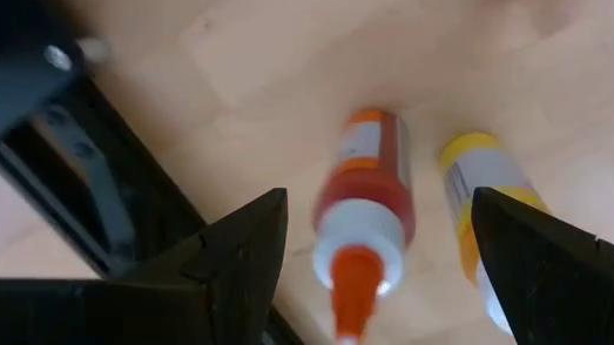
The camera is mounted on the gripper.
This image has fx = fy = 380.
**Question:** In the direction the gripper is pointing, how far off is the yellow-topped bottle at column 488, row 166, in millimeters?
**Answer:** 49 mm.

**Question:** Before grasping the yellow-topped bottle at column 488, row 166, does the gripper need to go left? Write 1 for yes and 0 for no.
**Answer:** 0

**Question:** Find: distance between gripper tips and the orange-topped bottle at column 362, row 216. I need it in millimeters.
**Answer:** 4 mm.

